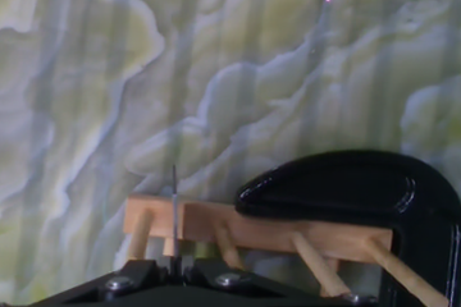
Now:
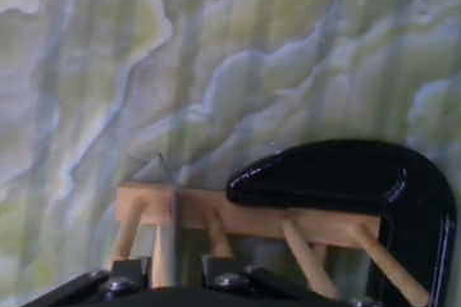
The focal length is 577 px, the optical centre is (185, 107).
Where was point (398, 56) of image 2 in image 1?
[388, 64]
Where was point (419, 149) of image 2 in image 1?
[418, 157]
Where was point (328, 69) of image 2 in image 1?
[320, 79]
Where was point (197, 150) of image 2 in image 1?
[194, 163]
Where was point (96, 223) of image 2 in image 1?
[93, 242]
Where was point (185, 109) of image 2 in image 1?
[180, 122]
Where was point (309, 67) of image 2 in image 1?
[301, 77]
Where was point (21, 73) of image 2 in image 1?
[15, 91]
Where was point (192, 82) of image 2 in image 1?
[186, 95]
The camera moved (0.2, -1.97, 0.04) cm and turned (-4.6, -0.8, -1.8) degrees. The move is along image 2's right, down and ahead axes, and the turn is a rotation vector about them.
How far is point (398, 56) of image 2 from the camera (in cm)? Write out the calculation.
Match in image 1: (388, 64)
Lens distortion: small
With the camera's turn undone = (388, 64) rotated by (4.6, 0.8, 1.8) degrees = (401, 23)
Disparity in y = 23 - 56 = -33 px
Pixels from centre = 23 - 107 = -84 px
Depth = (focal length * move down - pixels from centre * move ahead) / disparity = (577 * (-1.97) - (-84) * 0.04) / (-33) = (-1136.69 - (-3.36)) / (-33) = -1133.33 / (-33) = 34.3 cm
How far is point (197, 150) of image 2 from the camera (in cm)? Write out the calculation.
Match in image 1: (194, 163)
Lens distortion: small
With the camera's turn undone = (194, 163) rotated by (4.6, 0.8, 1.8) degrees = (201, 117)
Disparity in y = 117 - 150 = -33 px
Pixels from centre = 117 - 107 = 10 px
Depth = (focal length * move down - pixels from centre * move ahead) / disparity = (577 * (-1.97) - 10 * 0.04) / (-33) = (-1136.69 - 0.4) / (-33) = -1137.09 / (-33) = 34.5 cm
